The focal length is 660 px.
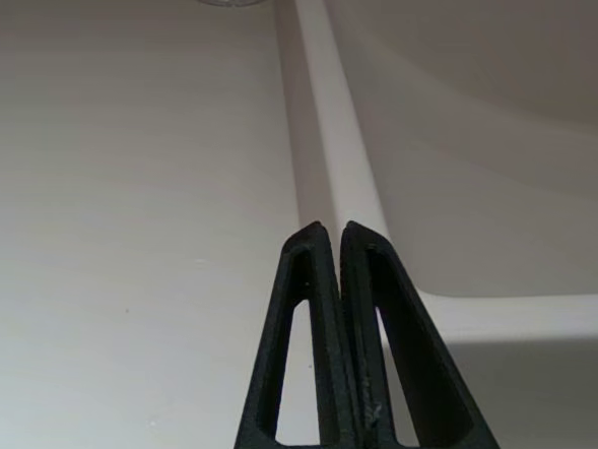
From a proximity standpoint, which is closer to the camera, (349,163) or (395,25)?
(349,163)

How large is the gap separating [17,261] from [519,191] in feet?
0.99

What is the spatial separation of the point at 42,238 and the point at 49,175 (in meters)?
0.05

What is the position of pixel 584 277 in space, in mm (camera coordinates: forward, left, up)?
(365, -156, -30)

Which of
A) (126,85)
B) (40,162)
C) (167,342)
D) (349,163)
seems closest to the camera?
(349,163)

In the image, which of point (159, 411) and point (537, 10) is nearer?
point (159, 411)

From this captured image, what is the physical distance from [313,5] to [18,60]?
0.21m

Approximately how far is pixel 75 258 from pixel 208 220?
6.5 centimetres

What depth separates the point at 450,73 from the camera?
479 mm

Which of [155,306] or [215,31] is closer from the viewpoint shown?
[155,306]

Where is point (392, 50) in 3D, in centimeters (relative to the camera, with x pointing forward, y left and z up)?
(46.8, -6.4, 11.9)

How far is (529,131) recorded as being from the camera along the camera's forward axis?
1.617 ft

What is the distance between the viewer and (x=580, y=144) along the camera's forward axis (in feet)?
1.61

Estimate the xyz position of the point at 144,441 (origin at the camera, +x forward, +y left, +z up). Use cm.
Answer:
(22.6, 5.4, -7.6)

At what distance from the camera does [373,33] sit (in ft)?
1.51

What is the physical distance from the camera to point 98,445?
0.23 metres

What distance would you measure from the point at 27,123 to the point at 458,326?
0.31 m

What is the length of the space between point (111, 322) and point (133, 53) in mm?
241

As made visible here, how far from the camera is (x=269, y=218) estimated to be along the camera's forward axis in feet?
1.06

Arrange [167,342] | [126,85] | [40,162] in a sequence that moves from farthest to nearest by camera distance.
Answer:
[126,85] → [40,162] → [167,342]

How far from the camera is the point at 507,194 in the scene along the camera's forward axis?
1.384ft

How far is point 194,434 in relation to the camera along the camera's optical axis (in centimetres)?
22.9

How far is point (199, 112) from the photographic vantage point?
39.8cm
